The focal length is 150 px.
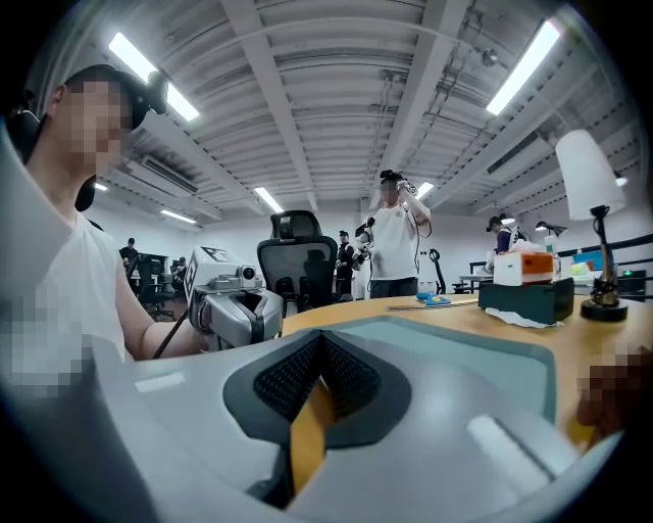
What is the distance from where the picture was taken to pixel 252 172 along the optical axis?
2712mm

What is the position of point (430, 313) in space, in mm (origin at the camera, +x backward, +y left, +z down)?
(-379, -305, 164)

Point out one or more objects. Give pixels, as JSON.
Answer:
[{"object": "tray", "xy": [490, 348]}]

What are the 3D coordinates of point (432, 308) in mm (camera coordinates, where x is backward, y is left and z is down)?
(-412, -338, 166)

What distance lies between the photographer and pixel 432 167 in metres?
2.590

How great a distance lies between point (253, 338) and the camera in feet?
0.428

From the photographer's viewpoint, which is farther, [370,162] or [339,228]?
[339,228]

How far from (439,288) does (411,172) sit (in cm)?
250.9

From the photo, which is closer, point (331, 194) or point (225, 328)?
point (225, 328)

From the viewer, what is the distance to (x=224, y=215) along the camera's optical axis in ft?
13.642

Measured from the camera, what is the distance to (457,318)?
29.7cm

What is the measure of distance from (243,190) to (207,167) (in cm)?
108.1

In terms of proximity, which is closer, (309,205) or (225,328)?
(225,328)

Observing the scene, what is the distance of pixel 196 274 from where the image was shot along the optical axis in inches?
6.57

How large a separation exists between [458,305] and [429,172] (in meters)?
3.642

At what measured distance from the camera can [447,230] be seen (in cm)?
358.8

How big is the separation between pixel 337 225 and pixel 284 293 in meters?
3.451

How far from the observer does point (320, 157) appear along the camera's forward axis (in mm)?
2542
